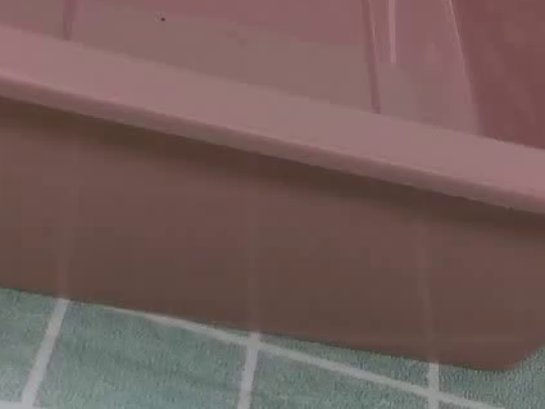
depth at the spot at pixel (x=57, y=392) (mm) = 251
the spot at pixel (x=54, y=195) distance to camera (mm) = 233
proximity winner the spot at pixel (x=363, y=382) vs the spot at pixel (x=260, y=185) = spot at pixel (x=260, y=185)
